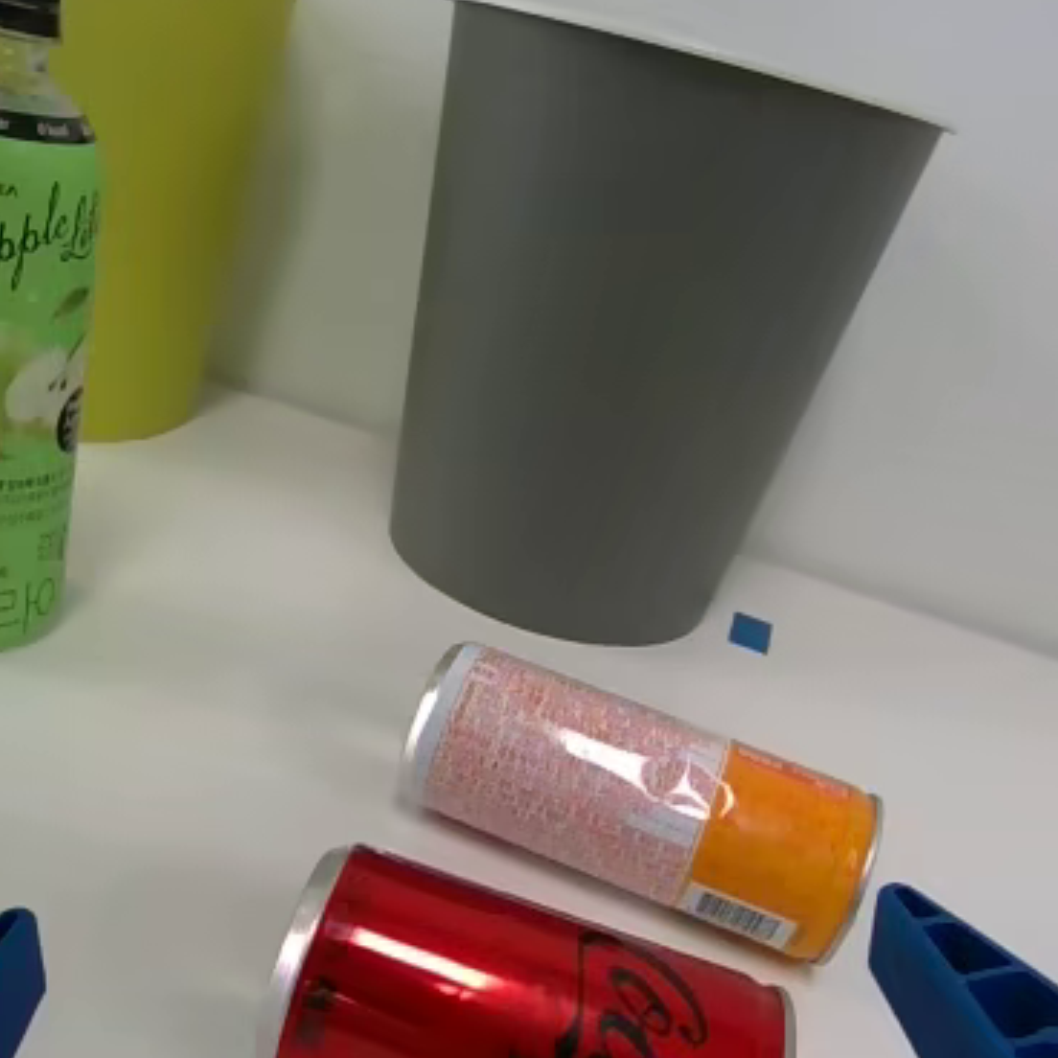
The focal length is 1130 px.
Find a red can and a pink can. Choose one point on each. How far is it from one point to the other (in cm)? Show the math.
Red can: at (533, 1036), depth: about 22.3 cm
Pink can: at (645, 800), depth: about 31.4 cm
Gap across the image: about 4.8 cm
Depth gap = 31.4 - 22.3 = 9.1 cm
Straight-line distance = sqrt(gap across the image^2 + depth gap^2) = sqrt(4.8^2 + 9.1^2) = 10.3 cm
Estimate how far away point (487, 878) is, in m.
0.33
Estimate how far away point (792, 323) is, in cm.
41.9
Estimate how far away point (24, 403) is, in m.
0.33
